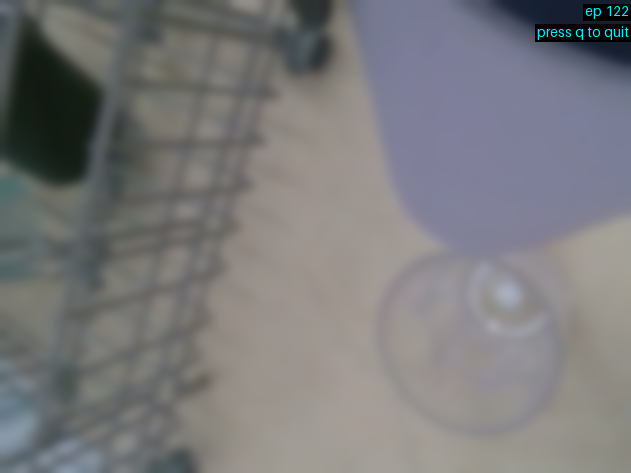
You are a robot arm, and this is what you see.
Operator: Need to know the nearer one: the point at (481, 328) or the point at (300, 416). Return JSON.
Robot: {"value": "point at (481, 328)"}
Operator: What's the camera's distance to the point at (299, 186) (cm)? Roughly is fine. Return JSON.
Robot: {"value_cm": 40}
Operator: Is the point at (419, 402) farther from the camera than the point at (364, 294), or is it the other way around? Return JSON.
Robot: {"value": "point at (364, 294)"}
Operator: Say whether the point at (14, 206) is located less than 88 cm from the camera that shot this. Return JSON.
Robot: {"value": true}
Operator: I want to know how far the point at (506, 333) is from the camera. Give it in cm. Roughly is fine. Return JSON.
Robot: {"value_cm": 34}
